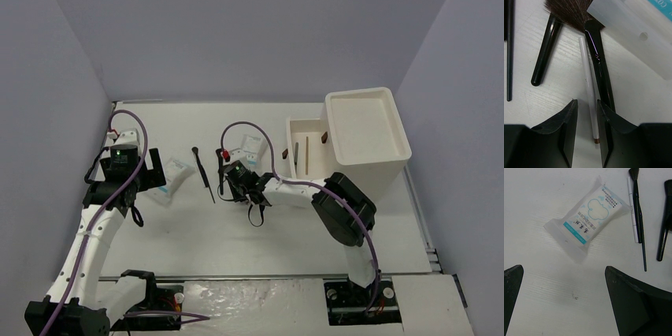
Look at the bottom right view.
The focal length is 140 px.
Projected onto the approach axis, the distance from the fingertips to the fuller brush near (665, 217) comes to 18.0cm.
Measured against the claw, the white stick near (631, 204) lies right.
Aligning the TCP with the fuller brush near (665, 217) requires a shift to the right.
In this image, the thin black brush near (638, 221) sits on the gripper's right.
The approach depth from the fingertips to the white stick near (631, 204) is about 21.1cm.
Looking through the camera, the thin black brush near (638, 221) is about 31.9cm away.
